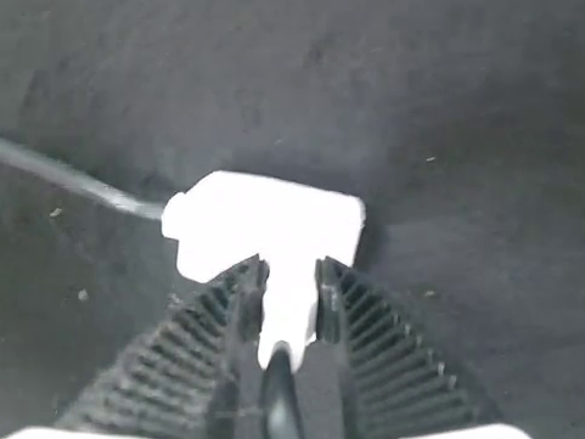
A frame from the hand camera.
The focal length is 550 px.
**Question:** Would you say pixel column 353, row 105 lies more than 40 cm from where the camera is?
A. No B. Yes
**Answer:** A

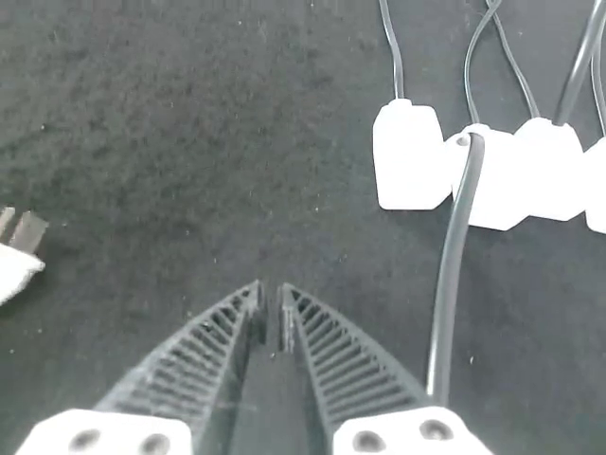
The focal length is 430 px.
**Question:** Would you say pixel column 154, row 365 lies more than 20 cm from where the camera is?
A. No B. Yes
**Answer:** A

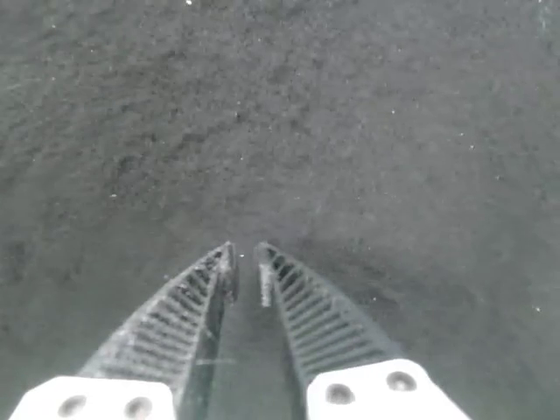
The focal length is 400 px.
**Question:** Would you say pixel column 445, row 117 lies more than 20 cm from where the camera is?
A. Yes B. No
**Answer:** B

